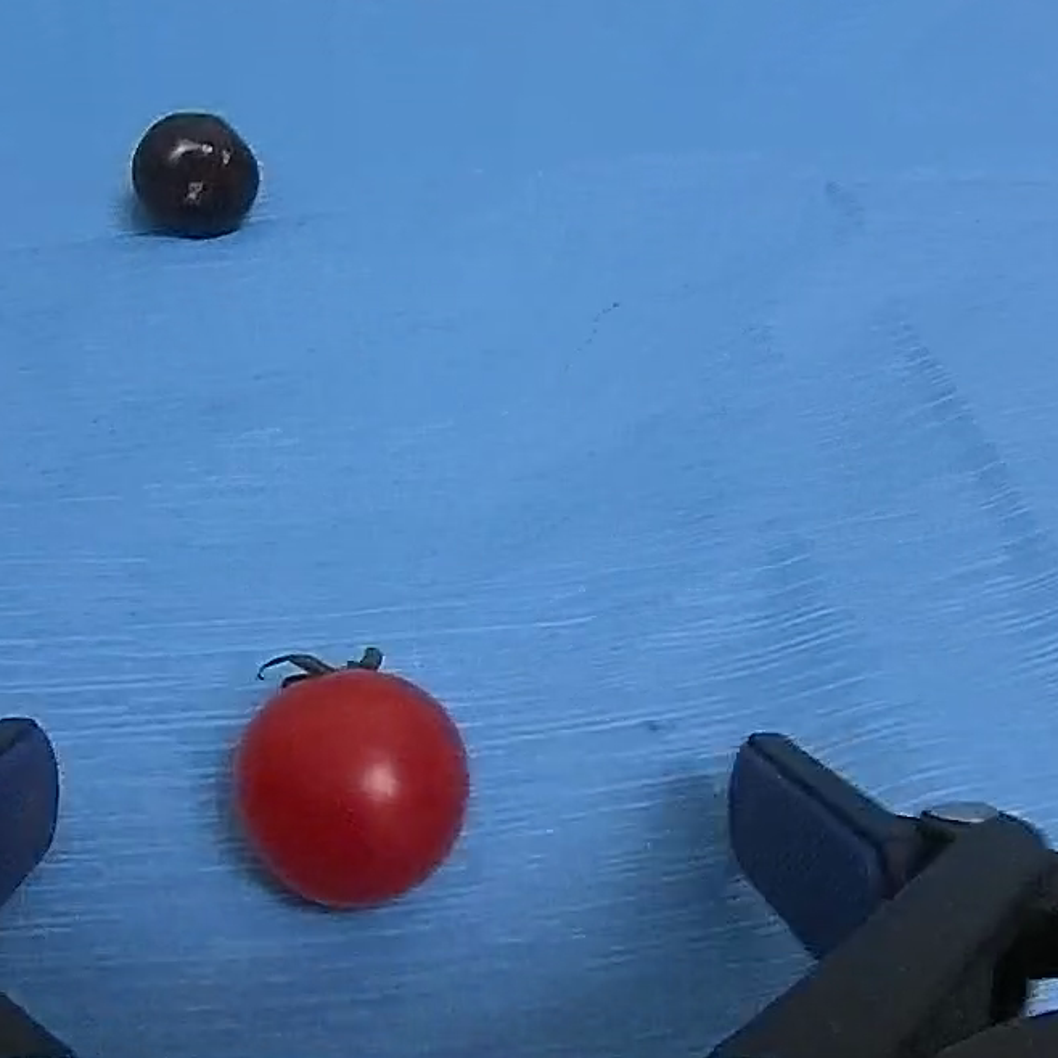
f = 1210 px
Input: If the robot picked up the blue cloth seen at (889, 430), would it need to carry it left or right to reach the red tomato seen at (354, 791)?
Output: left
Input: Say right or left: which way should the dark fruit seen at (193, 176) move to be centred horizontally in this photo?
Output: right
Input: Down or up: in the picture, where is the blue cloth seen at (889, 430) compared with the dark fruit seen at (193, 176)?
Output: down
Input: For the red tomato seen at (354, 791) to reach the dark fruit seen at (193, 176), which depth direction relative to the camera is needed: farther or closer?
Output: farther
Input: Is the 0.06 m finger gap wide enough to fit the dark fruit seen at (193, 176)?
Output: yes
